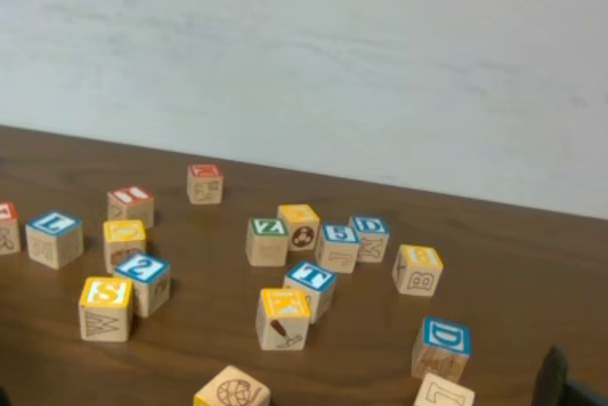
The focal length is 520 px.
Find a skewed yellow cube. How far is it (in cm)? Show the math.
Position in the image: (104, 307)
Endpoints: (103, 341), (106, 277)
Size in pixels = sqrt((106 - 103)^2 + (341 - 277)^2) = 64 px
True size: about 4.1 cm
Depth = focal length * true size / size in pixels = 520 * 4.1 / 64 = 33.3 cm
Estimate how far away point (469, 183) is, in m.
0.616
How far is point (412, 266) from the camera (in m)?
0.418
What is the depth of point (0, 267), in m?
0.389
